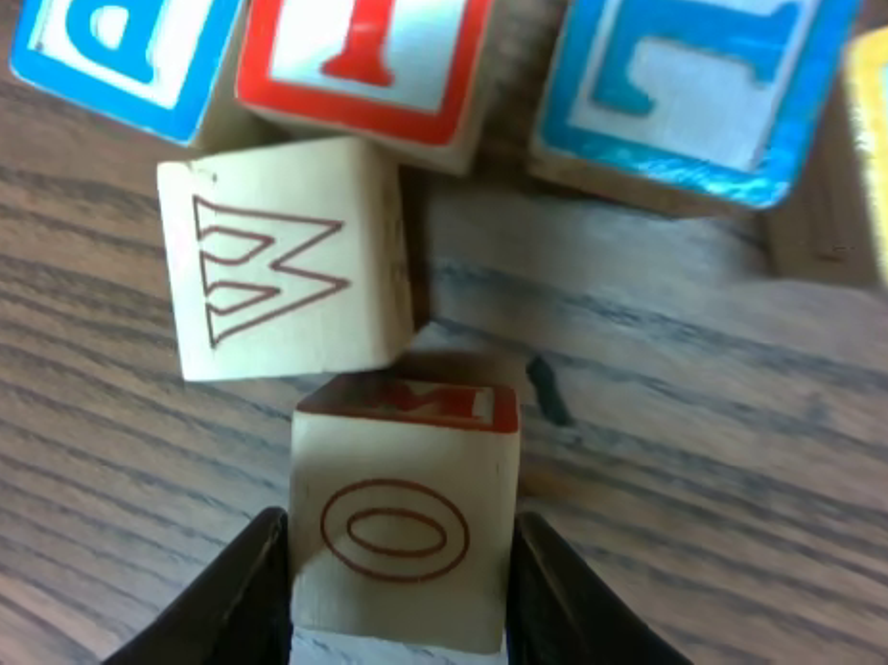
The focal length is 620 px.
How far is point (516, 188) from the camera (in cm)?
10.4
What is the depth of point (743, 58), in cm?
7.0
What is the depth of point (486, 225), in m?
0.106
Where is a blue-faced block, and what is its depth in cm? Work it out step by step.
Pixel: (695, 64)
Opposite edges: (547, 91), (827, 91)
Apparent size = 827 − 547 = 280 px
Real size ≈ 3.1 cm
Distance = focal length × real size / apparent size = 620 × 3.1 / 280 = 6.9 cm
